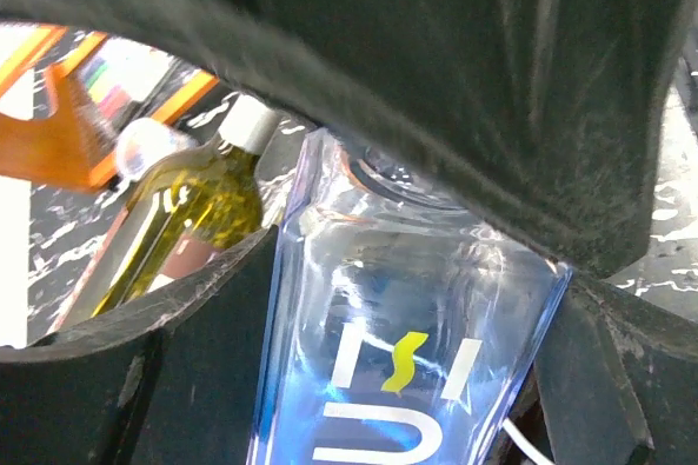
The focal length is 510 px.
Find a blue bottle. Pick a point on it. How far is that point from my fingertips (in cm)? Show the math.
Where the fingertips would meet: at (400, 248), depth ≈ 14.9 cm
Blue bottle: at (416, 300), depth ≈ 9.7 cm
Ahead = object depth - fingertip depth = 9.7 - 14.9 = -5.2 cm
Right of the fingertips ≈ 0.4 cm
Down from the fingertips ≈ 0.4 cm
Straight-line distance = sqrt(ahead^2 + right^2 + down^2) = sqrt((-5.2)^2 + 0.4^2 + 0.4^2) = 5.2 cm
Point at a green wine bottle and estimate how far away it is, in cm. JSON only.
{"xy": [191, 212], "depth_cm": 27.8}
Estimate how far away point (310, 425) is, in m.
0.109
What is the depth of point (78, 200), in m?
0.583
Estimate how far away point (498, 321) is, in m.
0.102
